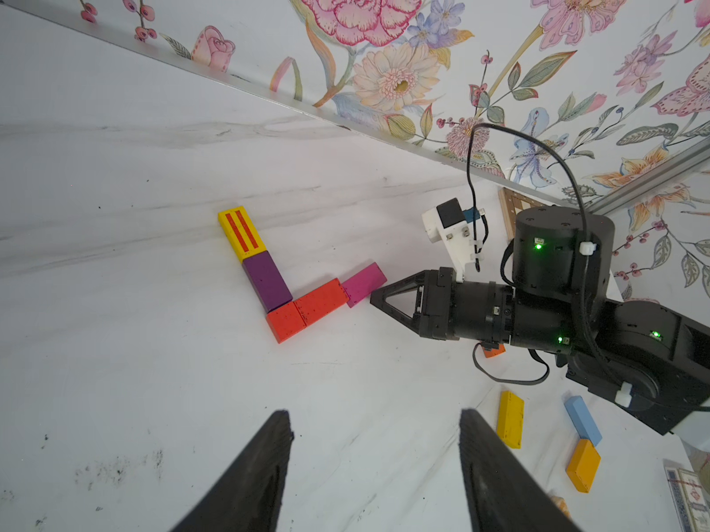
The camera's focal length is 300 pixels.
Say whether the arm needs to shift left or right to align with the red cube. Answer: Left, no doubt.
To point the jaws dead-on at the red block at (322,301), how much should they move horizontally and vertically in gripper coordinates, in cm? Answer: The in-plane displacement from the gripper axis to the red block at (322,301) amounts to 6.0 cm to the left and 10.5 cm down.
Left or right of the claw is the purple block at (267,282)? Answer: Should be left.
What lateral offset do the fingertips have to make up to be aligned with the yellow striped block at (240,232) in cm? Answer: My estimate is 14.9 cm to the left.
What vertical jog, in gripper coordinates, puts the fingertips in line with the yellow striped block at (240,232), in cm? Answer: It's 3.6 cm down in the gripper's frame.
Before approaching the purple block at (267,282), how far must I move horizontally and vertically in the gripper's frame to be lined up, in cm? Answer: It's 11.6 cm to the left and 7.7 cm down in the gripper's frame.
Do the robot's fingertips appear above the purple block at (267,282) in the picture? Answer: No.
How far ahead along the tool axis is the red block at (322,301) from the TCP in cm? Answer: Roughly 22.0 cm ahead of the tips.
